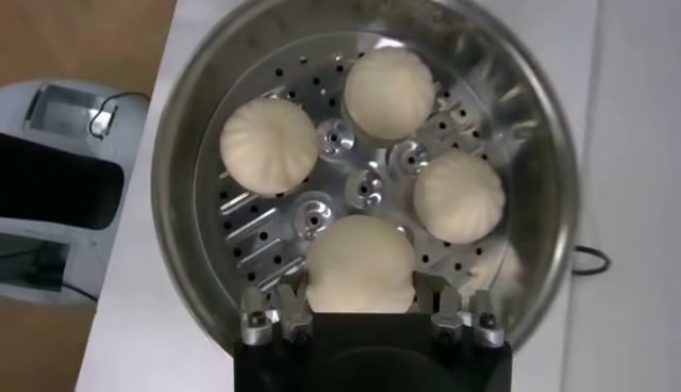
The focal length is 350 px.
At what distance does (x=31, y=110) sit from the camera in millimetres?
924

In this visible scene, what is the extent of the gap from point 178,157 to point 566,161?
272mm

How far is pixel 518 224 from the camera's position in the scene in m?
0.287

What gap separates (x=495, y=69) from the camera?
28.4 centimetres

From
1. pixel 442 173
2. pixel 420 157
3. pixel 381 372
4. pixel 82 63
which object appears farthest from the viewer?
pixel 82 63

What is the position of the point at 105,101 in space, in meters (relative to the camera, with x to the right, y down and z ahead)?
(-0.647, -0.266, 0.949)

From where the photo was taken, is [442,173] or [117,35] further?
[117,35]

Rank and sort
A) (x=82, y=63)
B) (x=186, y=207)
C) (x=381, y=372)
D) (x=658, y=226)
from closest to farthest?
(x=381, y=372) < (x=186, y=207) < (x=658, y=226) < (x=82, y=63)

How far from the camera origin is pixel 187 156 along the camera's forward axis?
0.245 m

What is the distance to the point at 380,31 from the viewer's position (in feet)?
1.058

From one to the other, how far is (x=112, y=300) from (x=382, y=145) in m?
0.351

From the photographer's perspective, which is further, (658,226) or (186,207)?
(658,226)

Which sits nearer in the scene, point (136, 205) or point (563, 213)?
point (563, 213)

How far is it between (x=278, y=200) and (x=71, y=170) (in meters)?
0.794

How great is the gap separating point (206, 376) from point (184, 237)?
9.93 inches

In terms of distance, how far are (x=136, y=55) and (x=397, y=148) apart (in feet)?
3.991

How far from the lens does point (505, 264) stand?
0.929 feet

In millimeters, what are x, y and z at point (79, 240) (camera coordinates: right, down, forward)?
(-662, 100, 872)

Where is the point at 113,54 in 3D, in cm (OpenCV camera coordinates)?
(-77.1, -48.3, 116.5)

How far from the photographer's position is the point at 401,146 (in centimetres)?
31.8

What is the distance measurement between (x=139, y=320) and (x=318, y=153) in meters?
0.291

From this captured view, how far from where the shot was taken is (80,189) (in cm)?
84.3

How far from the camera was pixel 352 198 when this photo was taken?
311 millimetres
